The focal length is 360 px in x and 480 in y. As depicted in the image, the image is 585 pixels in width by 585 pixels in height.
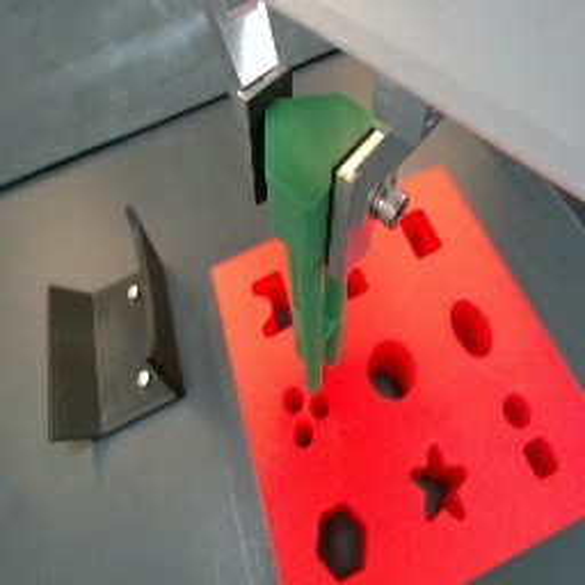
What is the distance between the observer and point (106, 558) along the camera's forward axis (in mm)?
282

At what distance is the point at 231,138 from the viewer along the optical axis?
0.449 m

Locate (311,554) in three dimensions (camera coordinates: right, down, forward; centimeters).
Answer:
(1.7, 12.6, 22.7)

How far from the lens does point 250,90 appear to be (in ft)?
0.438

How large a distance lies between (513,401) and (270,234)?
9.77 inches

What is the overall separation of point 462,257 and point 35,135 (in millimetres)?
505

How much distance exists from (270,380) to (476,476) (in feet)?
0.490

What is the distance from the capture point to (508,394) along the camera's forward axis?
0.253 meters

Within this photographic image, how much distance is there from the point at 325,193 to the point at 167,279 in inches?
11.54

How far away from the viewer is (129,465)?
30.9 centimetres

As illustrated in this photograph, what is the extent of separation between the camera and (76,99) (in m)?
0.447

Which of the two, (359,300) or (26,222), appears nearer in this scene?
(359,300)

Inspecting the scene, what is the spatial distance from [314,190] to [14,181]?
1.637 ft

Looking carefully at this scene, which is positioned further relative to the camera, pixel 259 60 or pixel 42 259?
pixel 42 259

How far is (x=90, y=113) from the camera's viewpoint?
1.485 ft

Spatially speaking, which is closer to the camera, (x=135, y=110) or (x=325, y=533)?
(x=325, y=533)

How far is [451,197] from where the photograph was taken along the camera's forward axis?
32.1 centimetres

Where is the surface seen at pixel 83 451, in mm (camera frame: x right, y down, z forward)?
(-182, 107, 317)

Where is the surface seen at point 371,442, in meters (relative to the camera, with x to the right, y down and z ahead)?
(0.060, 0.079, 0.249)

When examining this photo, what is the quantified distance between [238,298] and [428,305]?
155 millimetres

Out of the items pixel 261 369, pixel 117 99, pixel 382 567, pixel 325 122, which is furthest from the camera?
pixel 117 99

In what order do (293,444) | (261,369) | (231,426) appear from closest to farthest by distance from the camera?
(293,444), (261,369), (231,426)

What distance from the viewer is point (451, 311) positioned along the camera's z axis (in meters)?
0.289
